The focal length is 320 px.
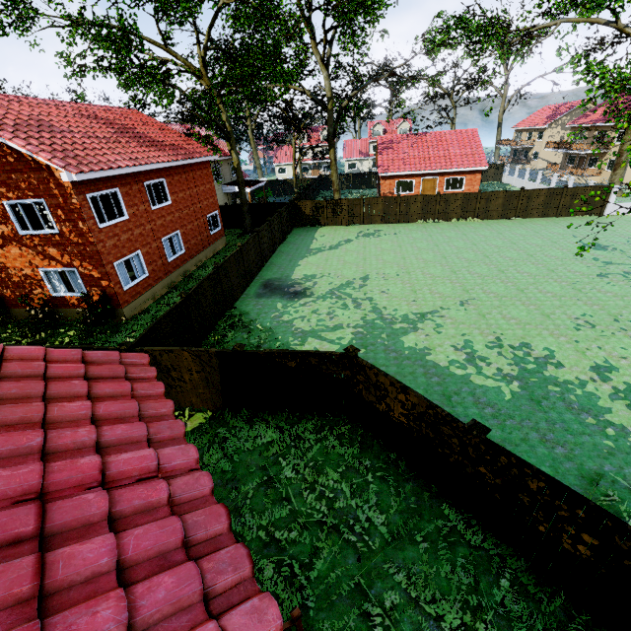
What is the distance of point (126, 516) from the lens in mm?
3049

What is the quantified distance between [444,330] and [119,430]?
11.9 m

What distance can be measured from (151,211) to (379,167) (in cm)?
2425

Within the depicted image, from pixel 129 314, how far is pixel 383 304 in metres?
12.5

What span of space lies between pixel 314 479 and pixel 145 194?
16.5 m

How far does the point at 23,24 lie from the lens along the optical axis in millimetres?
19234

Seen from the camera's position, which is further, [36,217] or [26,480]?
[36,217]

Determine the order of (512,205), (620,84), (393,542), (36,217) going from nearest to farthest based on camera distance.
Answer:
(393,542) → (620,84) → (36,217) → (512,205)

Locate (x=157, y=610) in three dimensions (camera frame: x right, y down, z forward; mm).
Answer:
(-1195, 2230, 2383)

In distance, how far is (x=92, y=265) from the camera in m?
14.2

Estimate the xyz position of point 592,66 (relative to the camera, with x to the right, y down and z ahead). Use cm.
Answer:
(715, -644, 816)

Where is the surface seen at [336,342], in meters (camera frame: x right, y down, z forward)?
(0.86, 1.10, 12.77)

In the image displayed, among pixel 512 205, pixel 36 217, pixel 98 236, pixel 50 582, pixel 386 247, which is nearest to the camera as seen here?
pixel 50 582

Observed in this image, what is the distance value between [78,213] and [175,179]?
300 inches

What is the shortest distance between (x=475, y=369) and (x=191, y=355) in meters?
9.24

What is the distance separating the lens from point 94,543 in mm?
2627

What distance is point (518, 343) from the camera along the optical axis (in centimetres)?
1191

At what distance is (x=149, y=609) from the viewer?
93.0 inches

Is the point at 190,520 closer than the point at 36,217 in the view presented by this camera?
Yes

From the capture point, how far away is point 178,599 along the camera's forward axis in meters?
2.49

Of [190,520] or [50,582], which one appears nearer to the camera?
[50,582]

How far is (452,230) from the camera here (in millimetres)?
25703

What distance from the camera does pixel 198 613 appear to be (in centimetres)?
250
